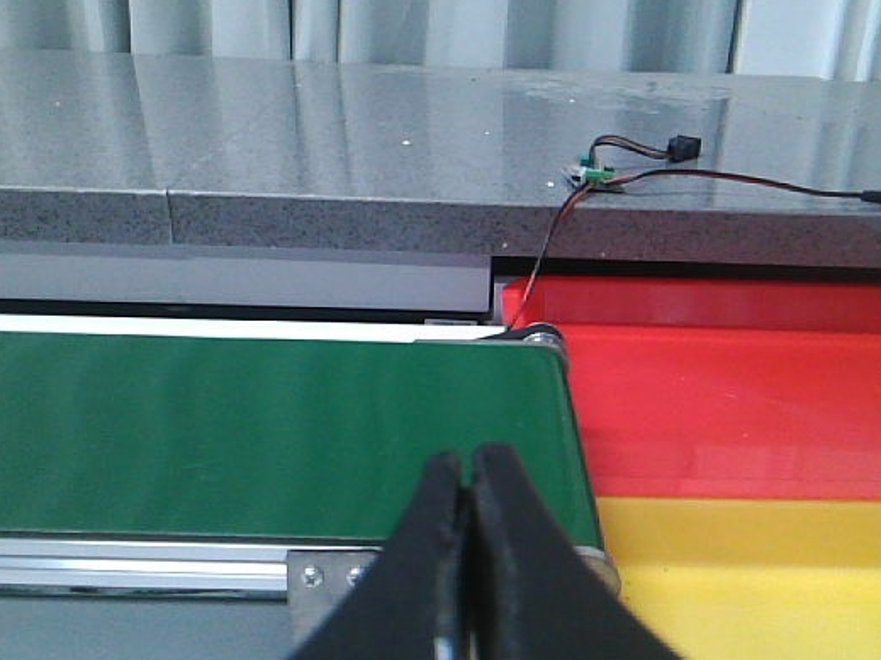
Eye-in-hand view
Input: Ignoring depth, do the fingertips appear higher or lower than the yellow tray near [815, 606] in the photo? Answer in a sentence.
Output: The fingertips are higher in the photo.
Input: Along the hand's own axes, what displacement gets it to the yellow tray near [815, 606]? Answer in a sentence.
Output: The fingertips need to go 0.145m to the right, 0.181m down and 0.189m forward.
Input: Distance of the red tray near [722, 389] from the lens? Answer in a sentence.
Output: That's 0.523m.
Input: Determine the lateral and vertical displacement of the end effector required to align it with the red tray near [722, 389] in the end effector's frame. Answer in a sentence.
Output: Aligning the claw with the red tray near [722, 389] in the end effector's frame takes 0.157m to the right and 0.173m down.
